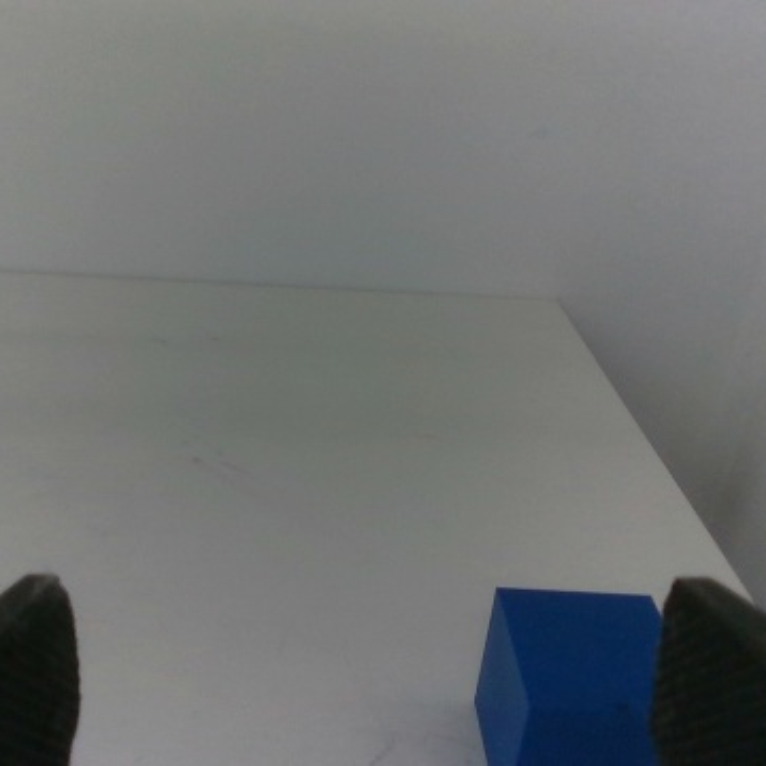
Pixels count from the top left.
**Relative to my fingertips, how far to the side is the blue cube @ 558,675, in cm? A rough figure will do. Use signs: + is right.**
6

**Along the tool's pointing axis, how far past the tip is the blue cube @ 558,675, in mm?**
123

